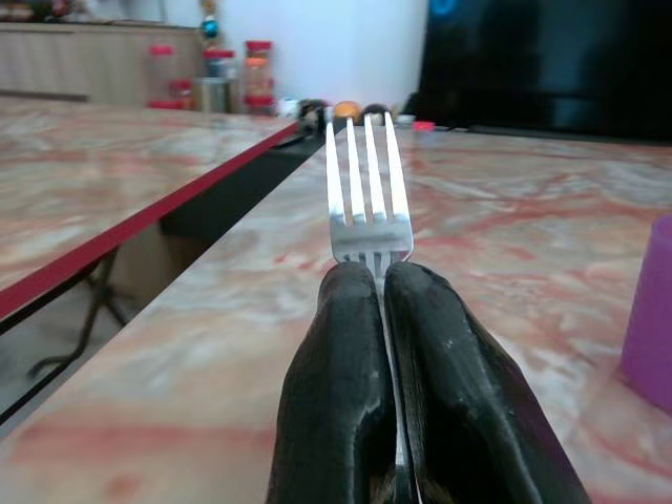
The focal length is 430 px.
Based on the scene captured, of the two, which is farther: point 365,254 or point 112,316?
point 112,316

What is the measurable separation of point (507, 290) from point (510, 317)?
0.111 ft

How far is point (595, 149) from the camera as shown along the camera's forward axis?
742 millimetres

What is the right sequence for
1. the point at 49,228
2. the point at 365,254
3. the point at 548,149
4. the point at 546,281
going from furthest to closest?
1. the point at 548,149
2. the point at 49,228
3. the point at 546,281
4. the point at 365,254

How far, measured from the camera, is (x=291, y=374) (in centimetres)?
6.7

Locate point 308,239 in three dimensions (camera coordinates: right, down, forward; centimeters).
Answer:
(-2.2, -0.5, 35.5)

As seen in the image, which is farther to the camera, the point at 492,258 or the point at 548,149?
the point at 548,149

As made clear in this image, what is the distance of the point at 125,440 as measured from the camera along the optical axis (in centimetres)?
17.7

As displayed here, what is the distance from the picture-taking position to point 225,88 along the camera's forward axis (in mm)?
1300

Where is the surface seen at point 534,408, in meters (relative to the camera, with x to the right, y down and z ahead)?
(0.030, 0.024, 0.062)

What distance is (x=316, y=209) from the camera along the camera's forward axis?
0.421 meters

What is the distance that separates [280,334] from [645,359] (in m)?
0.185

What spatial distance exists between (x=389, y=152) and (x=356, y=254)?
57mm

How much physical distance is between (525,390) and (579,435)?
156 millimetres

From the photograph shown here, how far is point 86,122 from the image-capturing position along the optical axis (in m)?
0.785

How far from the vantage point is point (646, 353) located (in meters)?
0.199

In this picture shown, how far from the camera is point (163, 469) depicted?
0.542 feet

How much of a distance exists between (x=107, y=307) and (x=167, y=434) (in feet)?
2.892

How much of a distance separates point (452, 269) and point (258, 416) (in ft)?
0.608

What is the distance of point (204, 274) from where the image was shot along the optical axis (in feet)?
0.988

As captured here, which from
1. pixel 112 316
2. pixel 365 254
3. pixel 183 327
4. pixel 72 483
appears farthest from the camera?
pixel 112 316

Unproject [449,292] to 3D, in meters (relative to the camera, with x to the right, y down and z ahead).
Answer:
(0.021, 0.009, 0.077)

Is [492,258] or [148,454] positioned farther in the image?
[492,258]
